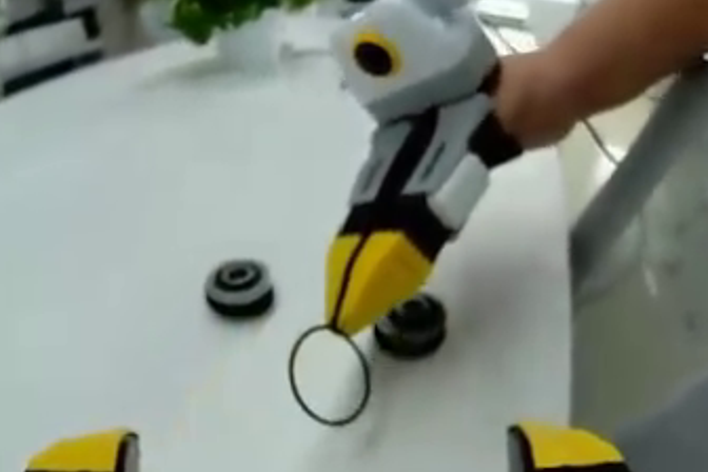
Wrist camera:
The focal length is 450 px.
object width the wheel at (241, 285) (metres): 0.041
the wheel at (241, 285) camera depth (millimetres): 263
